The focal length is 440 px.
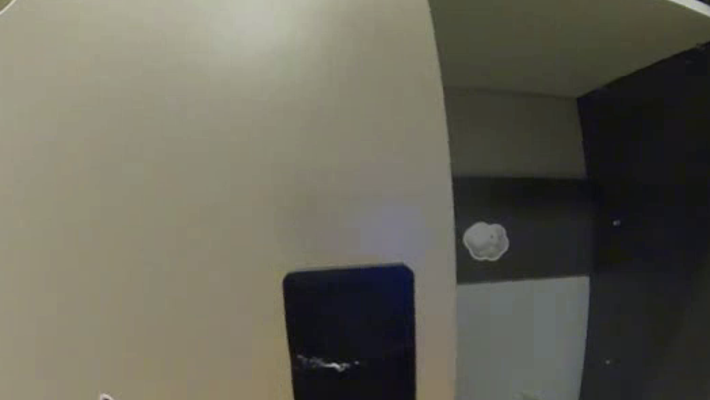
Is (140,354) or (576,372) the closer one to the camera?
(140,354)

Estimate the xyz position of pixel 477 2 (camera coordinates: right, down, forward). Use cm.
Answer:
(7.7, -14.8, 24.5)

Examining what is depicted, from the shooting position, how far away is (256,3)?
0.445 feet

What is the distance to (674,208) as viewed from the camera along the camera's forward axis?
297mm

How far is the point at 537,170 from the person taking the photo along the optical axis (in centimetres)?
43.7

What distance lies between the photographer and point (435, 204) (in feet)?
0.43

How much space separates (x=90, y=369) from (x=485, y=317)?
1.263 ft

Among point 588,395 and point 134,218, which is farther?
point 588,395

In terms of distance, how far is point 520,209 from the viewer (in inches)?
17.00

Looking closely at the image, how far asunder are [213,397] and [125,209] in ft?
0.25

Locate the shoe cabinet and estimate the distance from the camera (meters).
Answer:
(557, 11), 0.244 meters

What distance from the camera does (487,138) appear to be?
1.437ft

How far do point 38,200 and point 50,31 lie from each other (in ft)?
0.27

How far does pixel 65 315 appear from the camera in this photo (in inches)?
4.82

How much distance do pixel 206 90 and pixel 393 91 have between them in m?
0.06

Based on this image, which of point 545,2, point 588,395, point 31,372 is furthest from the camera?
point 588,395

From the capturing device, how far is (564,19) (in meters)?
0.26

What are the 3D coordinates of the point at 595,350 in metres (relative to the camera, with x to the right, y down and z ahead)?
(0.270, 0.173, 0.398)
